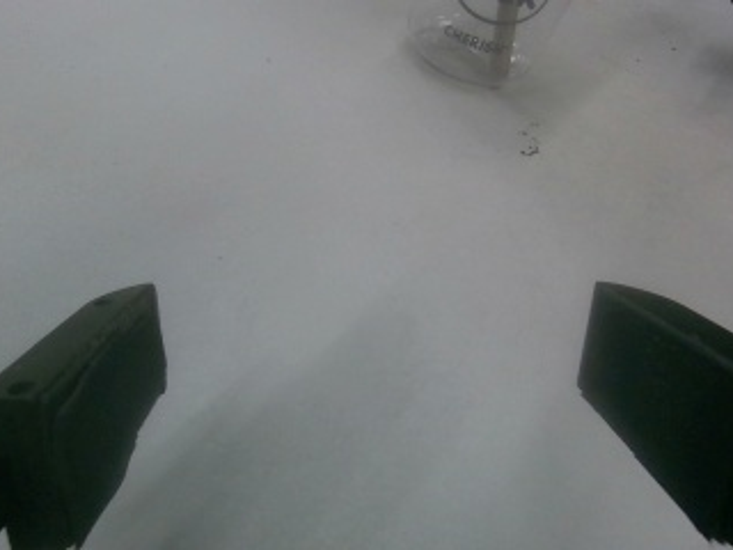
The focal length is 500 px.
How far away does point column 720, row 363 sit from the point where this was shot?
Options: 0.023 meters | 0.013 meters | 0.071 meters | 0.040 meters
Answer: 0.071 meters
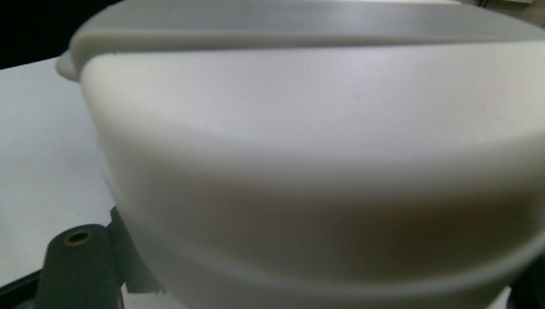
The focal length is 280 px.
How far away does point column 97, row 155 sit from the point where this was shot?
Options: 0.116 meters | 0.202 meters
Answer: 0.202 meters
